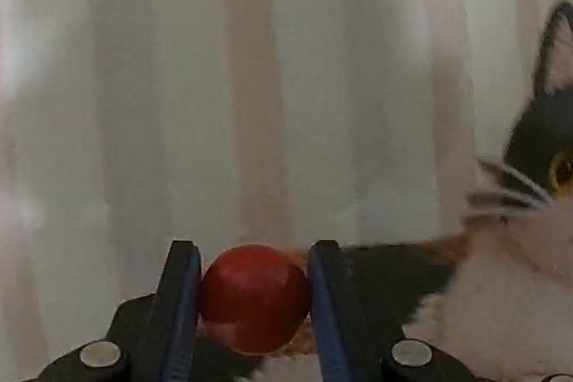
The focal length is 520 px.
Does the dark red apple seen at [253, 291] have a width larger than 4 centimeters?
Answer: No.
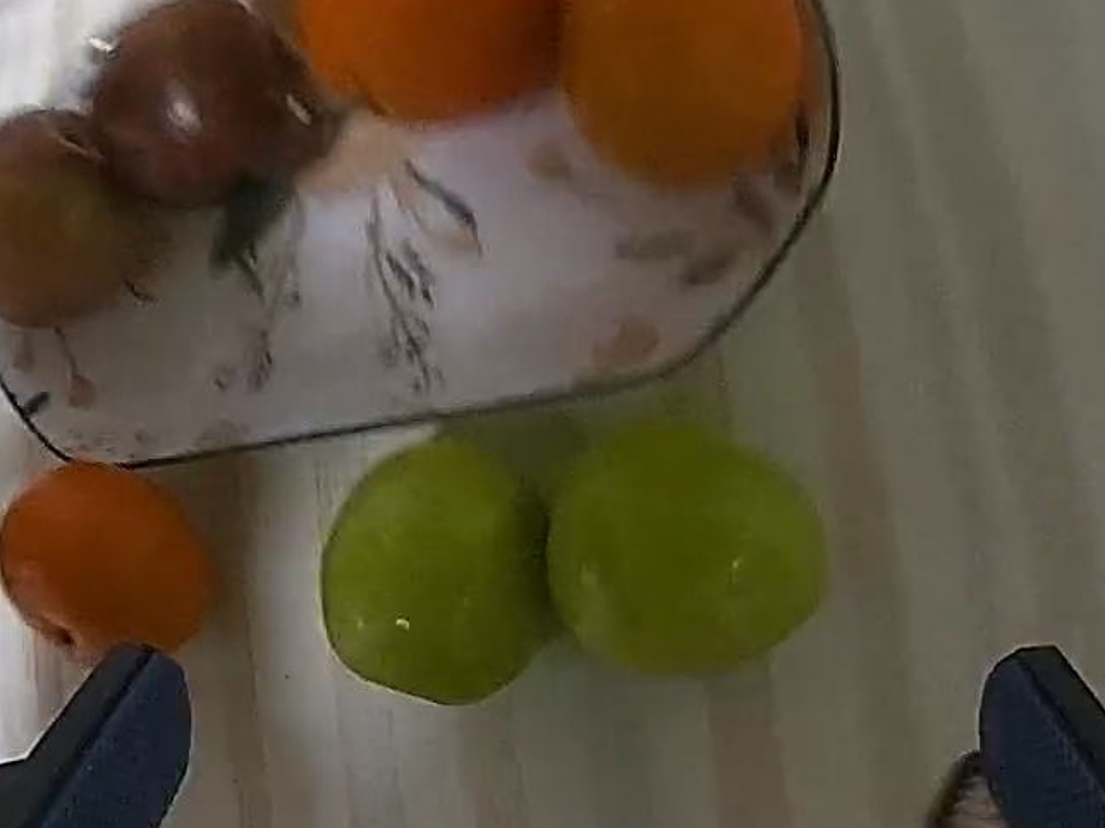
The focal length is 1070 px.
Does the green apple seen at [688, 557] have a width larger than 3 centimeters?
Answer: Yes.
